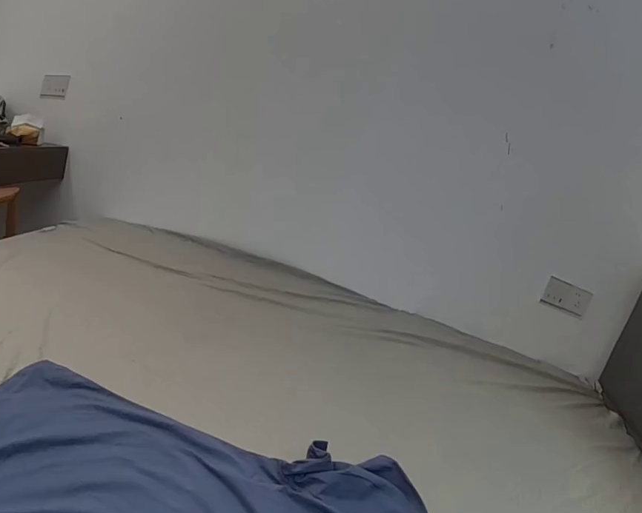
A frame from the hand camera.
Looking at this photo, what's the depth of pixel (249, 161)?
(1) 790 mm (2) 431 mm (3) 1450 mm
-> 3
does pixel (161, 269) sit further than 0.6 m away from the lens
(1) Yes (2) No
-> 1
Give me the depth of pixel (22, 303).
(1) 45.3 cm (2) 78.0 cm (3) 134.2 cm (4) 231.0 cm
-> 2
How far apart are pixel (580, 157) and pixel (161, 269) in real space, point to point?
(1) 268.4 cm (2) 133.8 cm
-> 2
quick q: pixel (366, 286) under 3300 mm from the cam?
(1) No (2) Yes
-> 2
